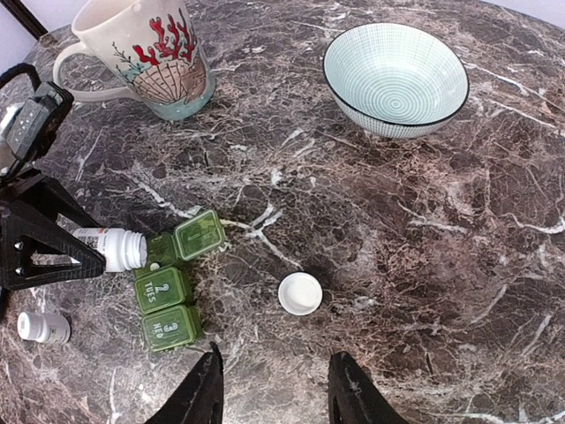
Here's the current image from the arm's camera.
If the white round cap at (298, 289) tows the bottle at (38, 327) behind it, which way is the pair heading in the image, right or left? right
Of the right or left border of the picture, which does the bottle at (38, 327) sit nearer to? left
